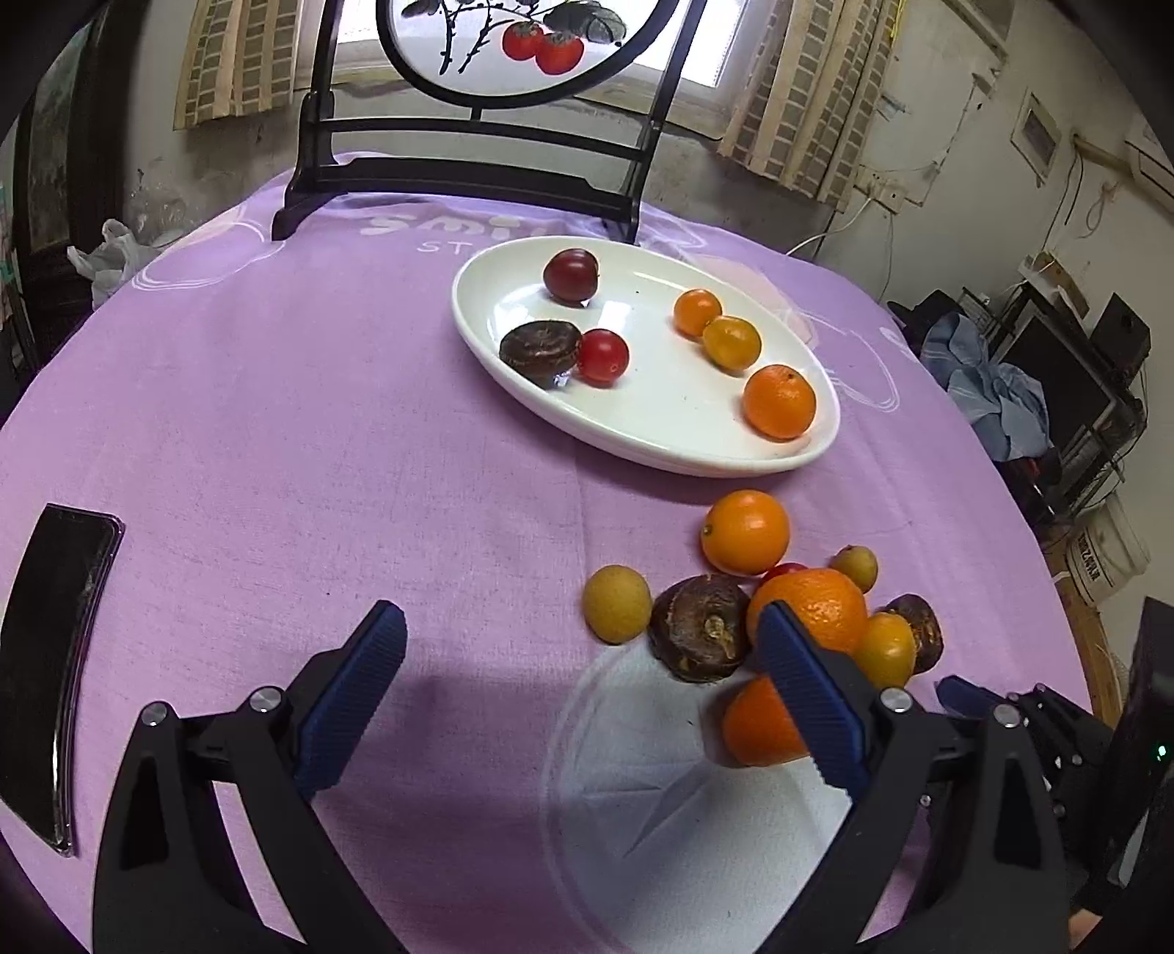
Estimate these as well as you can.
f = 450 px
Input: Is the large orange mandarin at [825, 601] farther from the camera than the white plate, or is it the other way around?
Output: white plate
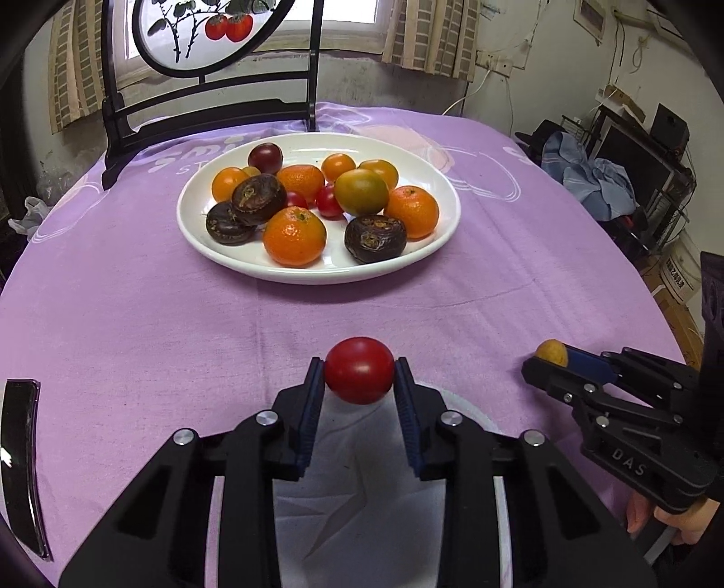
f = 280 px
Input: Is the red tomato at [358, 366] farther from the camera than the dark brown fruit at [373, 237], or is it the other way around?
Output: dark brown fruit
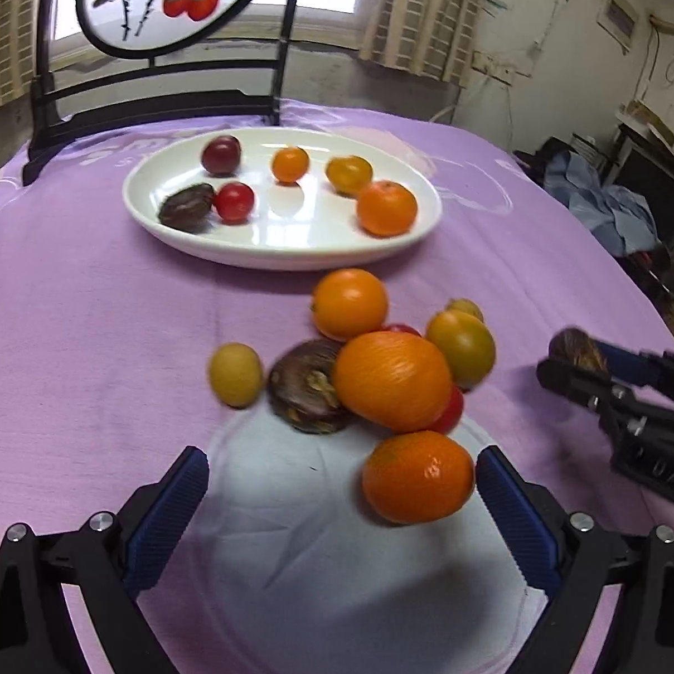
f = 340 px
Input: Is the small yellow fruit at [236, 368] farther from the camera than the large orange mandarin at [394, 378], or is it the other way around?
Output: small yellow fruit
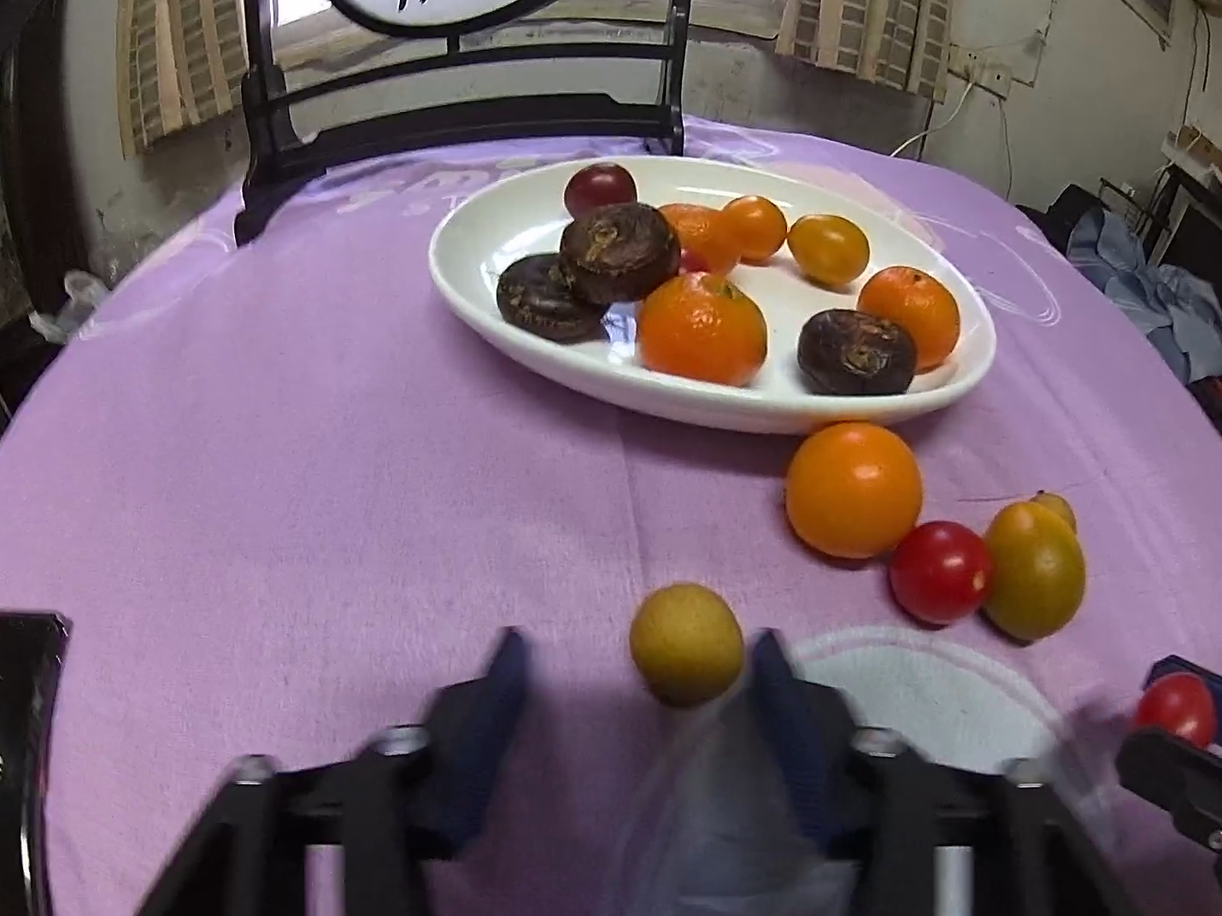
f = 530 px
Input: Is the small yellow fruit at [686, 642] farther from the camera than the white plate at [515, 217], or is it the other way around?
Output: white plate
